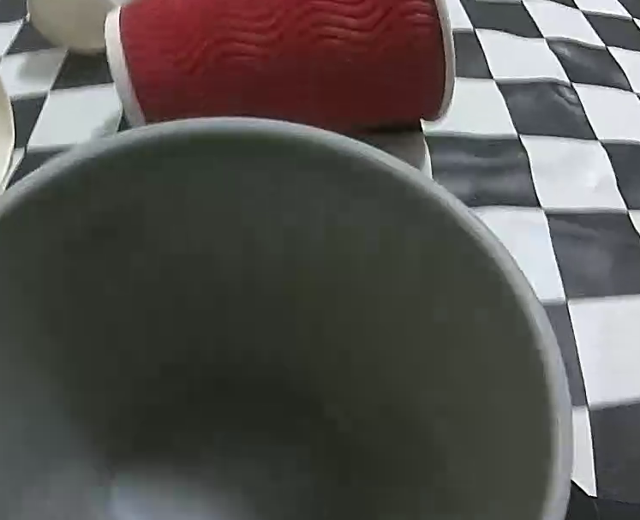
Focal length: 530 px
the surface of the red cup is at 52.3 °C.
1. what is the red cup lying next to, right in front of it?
a big round grey container
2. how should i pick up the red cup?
grip it gently around its side so you don't crush it.
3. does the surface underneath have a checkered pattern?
yes, it does
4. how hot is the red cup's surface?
52.3 °C
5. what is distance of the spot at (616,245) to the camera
172 millimetres
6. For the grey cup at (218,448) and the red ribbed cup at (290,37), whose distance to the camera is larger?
the red ribbed cup
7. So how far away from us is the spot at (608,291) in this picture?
161 millimetres
